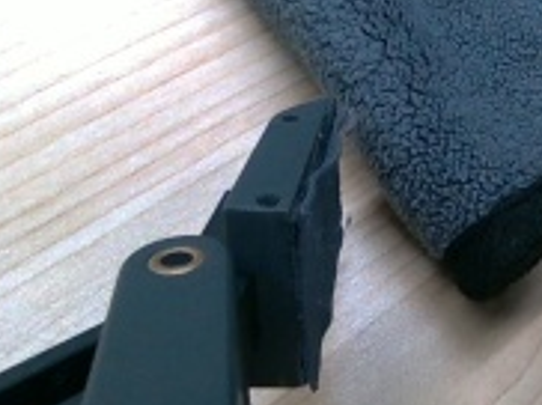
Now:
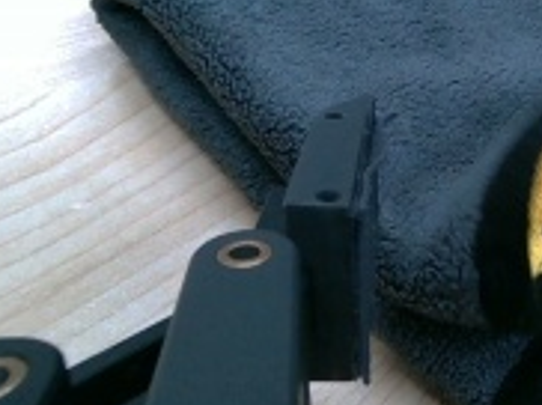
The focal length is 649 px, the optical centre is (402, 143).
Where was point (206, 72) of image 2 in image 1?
moved
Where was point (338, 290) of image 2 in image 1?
on the gripper
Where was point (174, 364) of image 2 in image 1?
on the gripper
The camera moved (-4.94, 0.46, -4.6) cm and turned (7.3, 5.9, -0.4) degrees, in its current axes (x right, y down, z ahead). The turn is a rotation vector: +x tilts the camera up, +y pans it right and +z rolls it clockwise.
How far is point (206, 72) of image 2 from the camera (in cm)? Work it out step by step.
Match in image 1: it moved, so can't triangulate
Estimated depth: about 15.5 cm
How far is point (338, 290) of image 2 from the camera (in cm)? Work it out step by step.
Match in image 1: it moves with the camera, so can't triangulate
Estimated depth: about 7.6 cm
